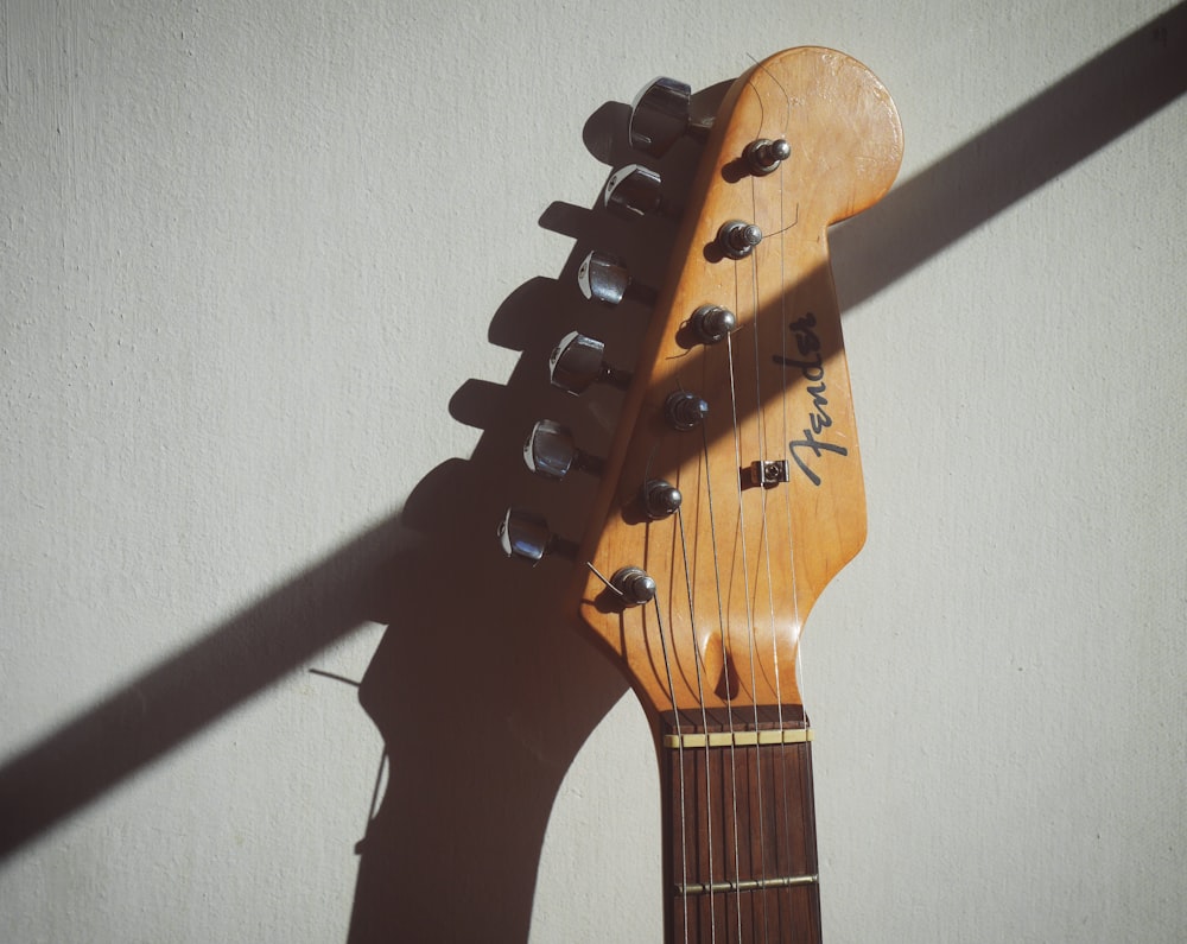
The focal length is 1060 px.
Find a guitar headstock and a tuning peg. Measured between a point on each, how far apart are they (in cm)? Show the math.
Guitar headstock: pixel (731, 394), depth ≈ 30.3 cm
Tuning peg: pixel (582, 365), depth ≈ 29.4 cm
Offset in the image plane ≈ 4.3 cm
Depth offset = 30.3 - 29.4 = 0.9 cm
Distance = √(offset in the image plane² + depth offset²) = √(4.3² + 0.9²) = 4.4 cm
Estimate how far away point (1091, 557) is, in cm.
37.9
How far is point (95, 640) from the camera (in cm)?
31.5
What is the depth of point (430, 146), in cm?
33.3
